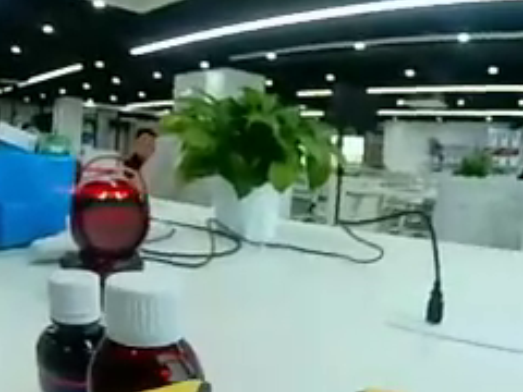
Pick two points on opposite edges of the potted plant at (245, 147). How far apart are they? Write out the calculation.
Real size ≈ 27.5 cm
Opposite edges: (191, 95), (289, 189)
Size in the image = √((289 − 191)² + (189 − 95)²) = 136 px
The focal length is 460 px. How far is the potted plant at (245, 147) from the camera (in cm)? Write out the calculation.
Distance from the camera = focal length × real size / size in the image = 460 × 27.5 / 136 = 93.0 cm
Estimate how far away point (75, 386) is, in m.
0.193
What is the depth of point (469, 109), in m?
5.007
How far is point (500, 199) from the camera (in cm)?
109.3
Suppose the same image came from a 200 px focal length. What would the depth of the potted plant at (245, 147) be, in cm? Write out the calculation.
Distance from the camera = focal length × real size / size in the image = 200 × 27.5 / 136 = 40.4 cm
